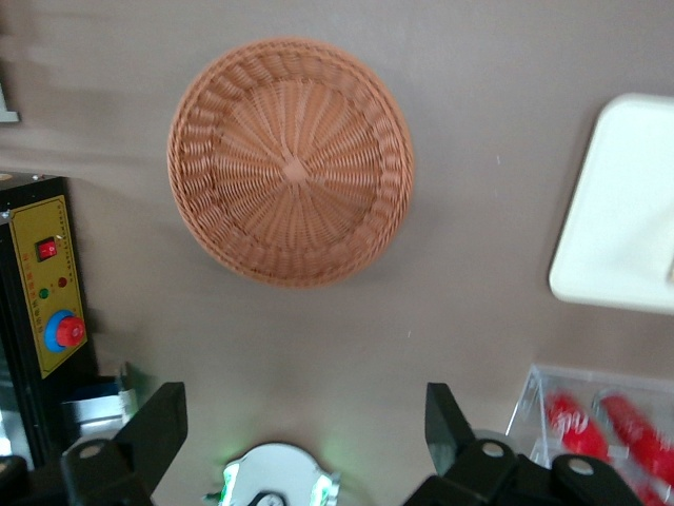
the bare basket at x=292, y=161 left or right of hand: Left.
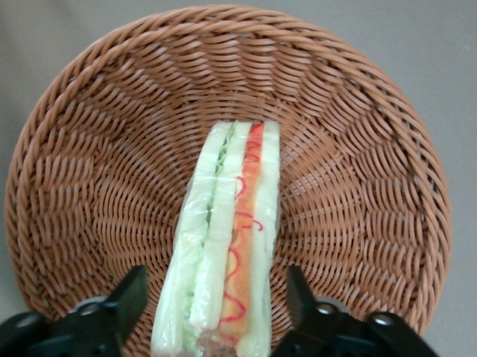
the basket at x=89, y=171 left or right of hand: Left.
